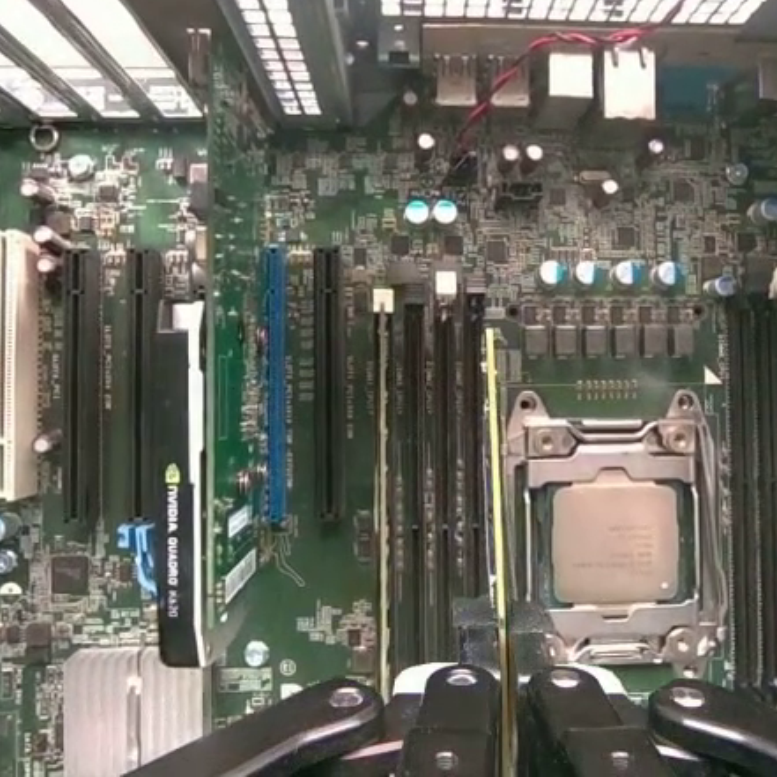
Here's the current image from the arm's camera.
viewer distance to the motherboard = 6.8 inches
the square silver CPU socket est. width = 1.7 inches
